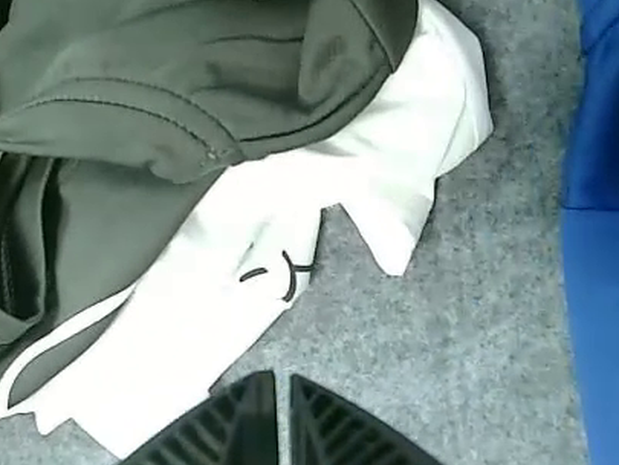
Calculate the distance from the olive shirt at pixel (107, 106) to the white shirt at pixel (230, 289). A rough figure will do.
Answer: 7 centimeters
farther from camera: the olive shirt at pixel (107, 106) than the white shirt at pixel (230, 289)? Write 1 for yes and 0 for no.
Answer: 0
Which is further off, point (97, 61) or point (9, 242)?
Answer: Point (9, 242)
